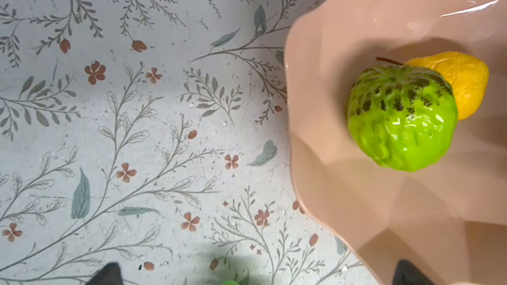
[request] To get the yellow fruit at (x=463, y=70) more centred, should the arm rotate the camera a bit left?
[reply] no
[request] Turned upside down, would this picture show the bumpy green ball on the gripper's left?
[reply] yes
